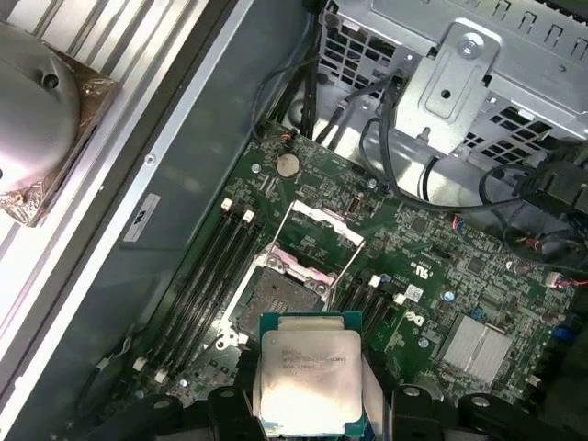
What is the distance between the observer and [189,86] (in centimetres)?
16.9

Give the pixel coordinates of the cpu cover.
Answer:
[342, 226]

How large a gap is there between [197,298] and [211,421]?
219 millimetres

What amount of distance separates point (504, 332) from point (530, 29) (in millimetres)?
225

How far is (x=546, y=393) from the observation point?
286 millimetres

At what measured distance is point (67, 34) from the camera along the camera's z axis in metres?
0.35

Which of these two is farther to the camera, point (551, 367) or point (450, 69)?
point (551, 367)

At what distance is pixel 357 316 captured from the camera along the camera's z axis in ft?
0.56

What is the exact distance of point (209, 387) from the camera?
301 mm

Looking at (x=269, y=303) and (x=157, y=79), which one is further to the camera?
(x=157, y=79)

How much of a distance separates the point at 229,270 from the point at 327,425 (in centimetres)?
17.7

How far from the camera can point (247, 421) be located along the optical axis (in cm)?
9.4

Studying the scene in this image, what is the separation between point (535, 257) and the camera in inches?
11.87

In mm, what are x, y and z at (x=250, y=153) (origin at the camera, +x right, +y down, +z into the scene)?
(-36, -61, 318)

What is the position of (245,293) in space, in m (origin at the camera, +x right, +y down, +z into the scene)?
(-0.039, 0.058, 0.307)

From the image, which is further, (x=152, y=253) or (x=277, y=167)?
(x=277, y=167)

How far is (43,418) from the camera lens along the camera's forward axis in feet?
0.71

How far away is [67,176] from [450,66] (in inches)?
13.31
